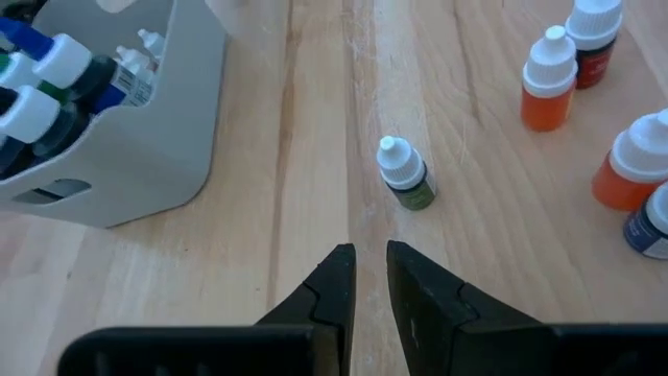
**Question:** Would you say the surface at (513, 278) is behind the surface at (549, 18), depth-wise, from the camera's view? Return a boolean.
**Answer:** false

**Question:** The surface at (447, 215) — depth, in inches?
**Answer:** The surface at (447, 215) has a depth from the camera of 5.8 inches.

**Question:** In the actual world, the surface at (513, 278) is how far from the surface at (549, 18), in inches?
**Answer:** The segment joining the surface at (513, 278) and the surface at (549, 18) has a length of 5.1 inches.

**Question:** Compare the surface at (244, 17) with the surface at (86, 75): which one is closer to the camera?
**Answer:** Between the surface at (244, 17) and the surface at (86, 75), the one that comes first in depth is the surface at (86, 75).

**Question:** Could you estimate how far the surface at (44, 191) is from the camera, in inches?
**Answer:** The estimated depth of the surface at (44, 191) from the camera is 8.1 inches.

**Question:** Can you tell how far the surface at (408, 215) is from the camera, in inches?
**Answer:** Judging by eye, the surface at (408, 215) is 6.1 inches from the camera.

